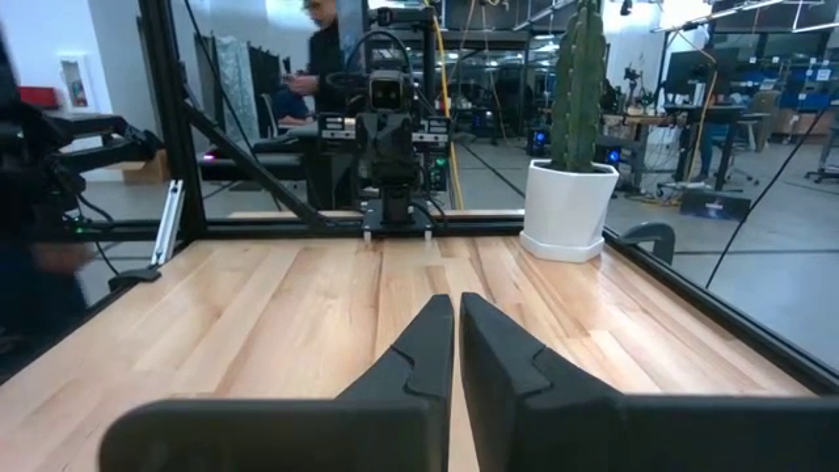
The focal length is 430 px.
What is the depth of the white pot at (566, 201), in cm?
66.2
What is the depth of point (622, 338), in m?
0.451
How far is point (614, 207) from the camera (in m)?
4.416
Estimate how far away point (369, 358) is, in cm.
42.0
